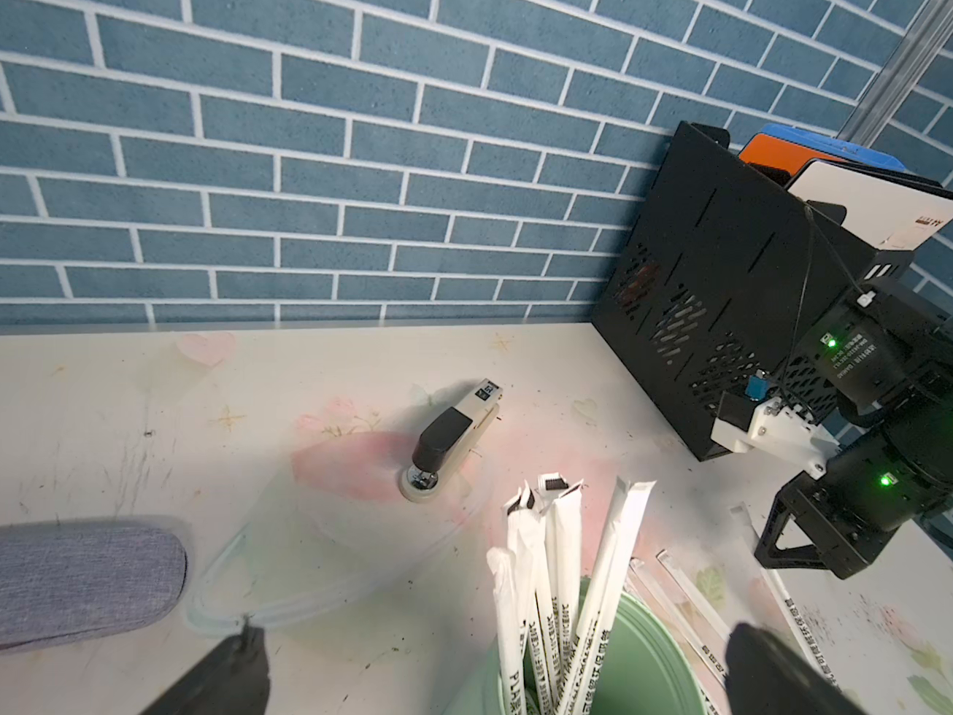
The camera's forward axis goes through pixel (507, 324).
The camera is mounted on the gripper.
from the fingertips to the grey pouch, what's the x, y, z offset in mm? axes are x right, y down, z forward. (-285, 75, 193)
